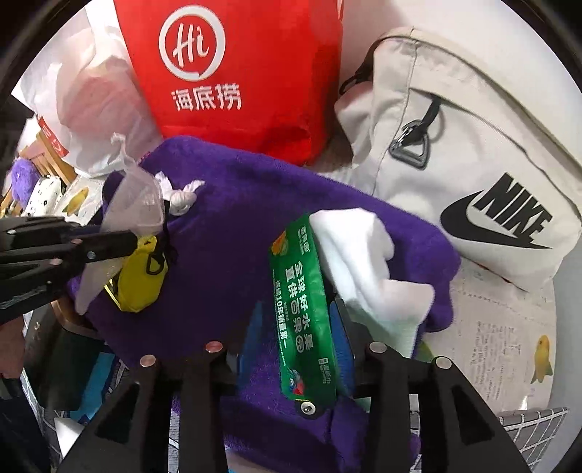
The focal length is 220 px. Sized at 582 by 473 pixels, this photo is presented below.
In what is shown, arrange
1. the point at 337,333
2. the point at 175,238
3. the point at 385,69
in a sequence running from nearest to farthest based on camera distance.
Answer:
the point at 337,333, the point at 385,69, the point at 175,238

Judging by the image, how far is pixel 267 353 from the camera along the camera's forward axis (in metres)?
0.15

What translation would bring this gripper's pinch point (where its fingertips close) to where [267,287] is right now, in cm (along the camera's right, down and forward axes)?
(-2.3, -0.5, 4.3)

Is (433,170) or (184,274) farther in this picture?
(184,274)

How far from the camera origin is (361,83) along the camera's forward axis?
176mm

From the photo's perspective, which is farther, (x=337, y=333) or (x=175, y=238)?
(x=175, y=238)

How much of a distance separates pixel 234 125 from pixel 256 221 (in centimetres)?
10.6

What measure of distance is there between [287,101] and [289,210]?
0.10 m

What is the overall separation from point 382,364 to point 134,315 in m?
0.19

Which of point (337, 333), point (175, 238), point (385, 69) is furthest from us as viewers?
point (175, 238)

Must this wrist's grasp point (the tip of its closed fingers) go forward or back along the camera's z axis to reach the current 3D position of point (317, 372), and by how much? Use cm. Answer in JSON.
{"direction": "back", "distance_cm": 1.9}

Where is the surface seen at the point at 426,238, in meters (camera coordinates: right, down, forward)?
(0.105, -0.007, 0.158)

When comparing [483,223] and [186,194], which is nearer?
[483,223]

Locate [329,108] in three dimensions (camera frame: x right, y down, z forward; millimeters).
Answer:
(36, -148, 203)

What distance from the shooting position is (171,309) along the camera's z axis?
16.1 cm

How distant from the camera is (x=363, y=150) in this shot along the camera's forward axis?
0.638 ft

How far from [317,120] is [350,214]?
124mm

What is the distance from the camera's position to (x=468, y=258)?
177mm

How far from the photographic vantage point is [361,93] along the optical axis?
16.9 cm

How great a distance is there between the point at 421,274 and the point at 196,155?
254 millimetres

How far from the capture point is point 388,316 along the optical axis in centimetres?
10.1

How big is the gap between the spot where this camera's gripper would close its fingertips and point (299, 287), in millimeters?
17

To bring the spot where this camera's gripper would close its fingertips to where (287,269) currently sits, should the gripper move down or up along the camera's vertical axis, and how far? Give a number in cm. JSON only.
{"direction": "up", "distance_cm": 2.1}

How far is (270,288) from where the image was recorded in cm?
17.2

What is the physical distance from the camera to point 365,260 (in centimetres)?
10.8

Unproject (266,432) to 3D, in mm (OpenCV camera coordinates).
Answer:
(-20, 126, 114)

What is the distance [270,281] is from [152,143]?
0.943 ft
